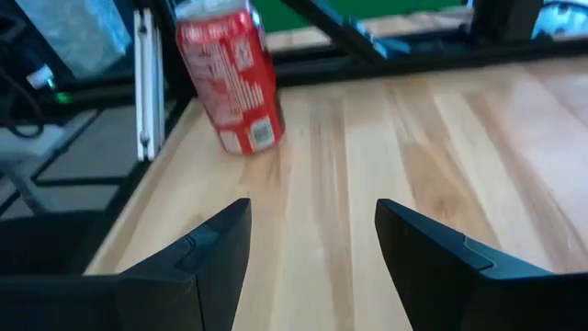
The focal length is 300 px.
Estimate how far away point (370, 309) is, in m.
0.161
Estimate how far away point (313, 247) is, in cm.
19.4
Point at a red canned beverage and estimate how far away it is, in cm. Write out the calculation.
Pixel: (230, 78)
Endpoints: (193, 84), (272, 63)
Size in the image = √((272 − 193)² + (84 − 63)²) = 82 px
True size ≈ 6.3 cm
Distance from the camera = focal length × true size / size in the image = 300 × 6.3 / 82 = 23.0 cm
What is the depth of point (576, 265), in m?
0.158
